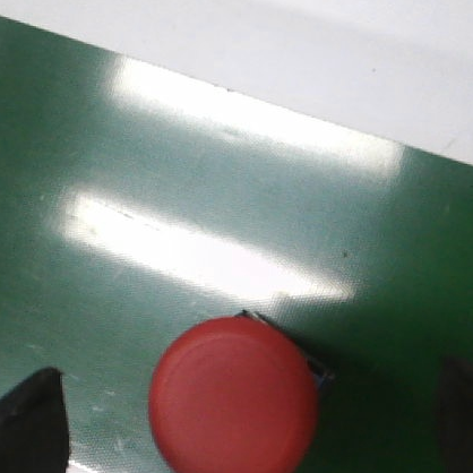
If the hand keeps moving straight where it points, how far until the fingertips are level with the red button? Answer in mm. A rough figure will do. Answer in JSON.
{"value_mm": 8}

Estimate how far the red button sits to the left or right of the gripper tips. Answer in mm. A rough figure will do. Answer in JSON. Positive means right.
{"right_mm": -6}

